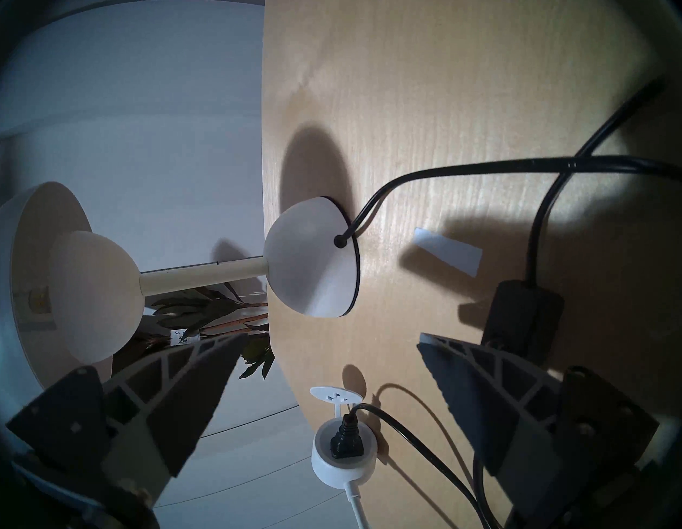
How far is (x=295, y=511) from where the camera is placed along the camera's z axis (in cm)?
185.0

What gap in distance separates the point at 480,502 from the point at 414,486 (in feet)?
0.285

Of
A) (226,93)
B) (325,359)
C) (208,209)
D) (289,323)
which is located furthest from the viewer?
(208,209)

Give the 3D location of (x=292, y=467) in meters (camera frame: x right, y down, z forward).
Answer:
(-0.438, 1.859, 2.193)

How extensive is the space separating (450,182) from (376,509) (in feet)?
1.129

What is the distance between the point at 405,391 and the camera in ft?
0.612

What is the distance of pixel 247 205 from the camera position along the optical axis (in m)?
1.515

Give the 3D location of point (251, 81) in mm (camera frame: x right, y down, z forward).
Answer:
(-440, -906, 1192)

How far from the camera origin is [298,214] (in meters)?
0.227

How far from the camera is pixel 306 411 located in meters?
0.416

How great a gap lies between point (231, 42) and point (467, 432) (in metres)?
1.591

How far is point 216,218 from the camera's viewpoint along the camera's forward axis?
1452 mm

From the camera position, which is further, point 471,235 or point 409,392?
point 409,392

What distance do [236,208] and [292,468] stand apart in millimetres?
2307

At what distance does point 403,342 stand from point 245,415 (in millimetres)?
2246

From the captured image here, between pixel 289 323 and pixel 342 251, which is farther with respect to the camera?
pixel 289 323

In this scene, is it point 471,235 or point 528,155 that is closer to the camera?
point 528,155

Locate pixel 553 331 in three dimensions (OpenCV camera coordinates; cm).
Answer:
(7.9, 2.5, 8.8)

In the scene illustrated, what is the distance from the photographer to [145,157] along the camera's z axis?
1177 millimetres

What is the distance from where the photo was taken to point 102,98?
2.894ft

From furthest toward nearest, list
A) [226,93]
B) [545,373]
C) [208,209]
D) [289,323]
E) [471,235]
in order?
[208,209] > [226,93] > [289,323] > [471,235] > [545,373]

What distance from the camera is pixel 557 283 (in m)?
0.093

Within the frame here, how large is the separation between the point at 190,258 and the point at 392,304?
154.4 centimetres
